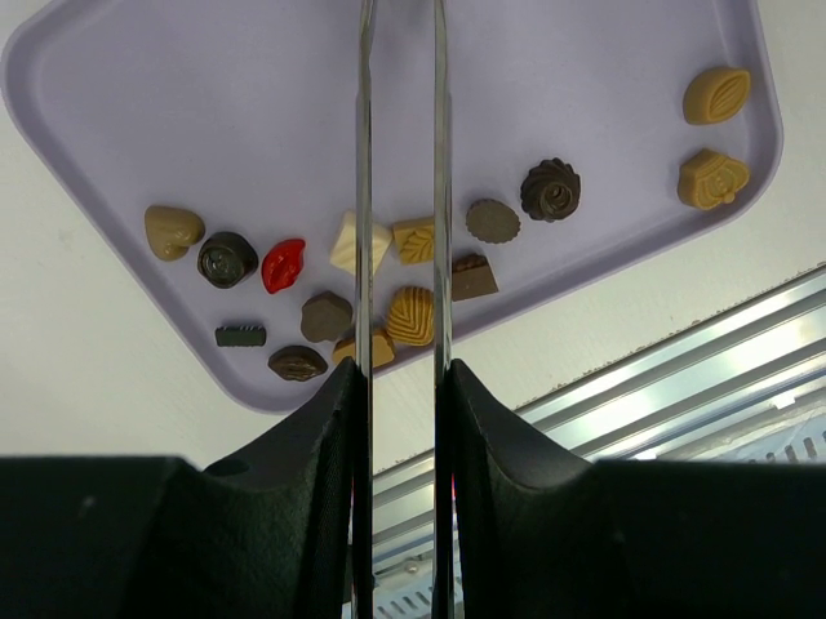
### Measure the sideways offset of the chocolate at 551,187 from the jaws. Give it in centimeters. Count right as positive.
+6.7

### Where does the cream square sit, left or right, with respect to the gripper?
left

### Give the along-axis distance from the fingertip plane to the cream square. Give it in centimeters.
9.8

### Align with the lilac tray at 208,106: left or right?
left

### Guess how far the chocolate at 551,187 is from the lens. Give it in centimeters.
22.9

